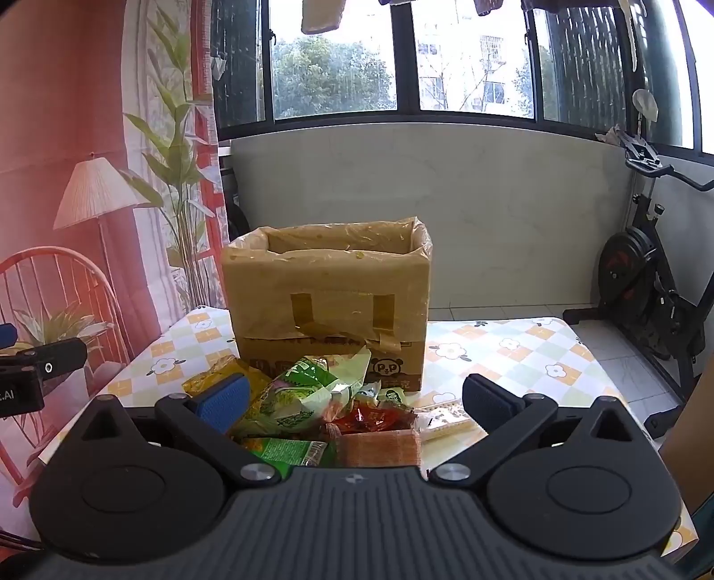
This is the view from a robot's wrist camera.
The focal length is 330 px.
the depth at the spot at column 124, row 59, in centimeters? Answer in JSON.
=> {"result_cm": 46.6}
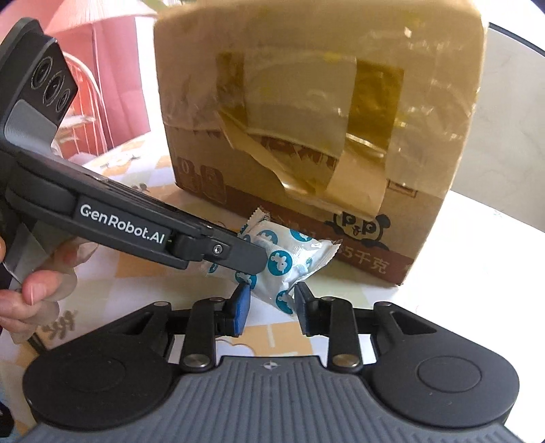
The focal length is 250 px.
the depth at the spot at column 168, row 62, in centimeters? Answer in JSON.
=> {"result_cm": 19.6}
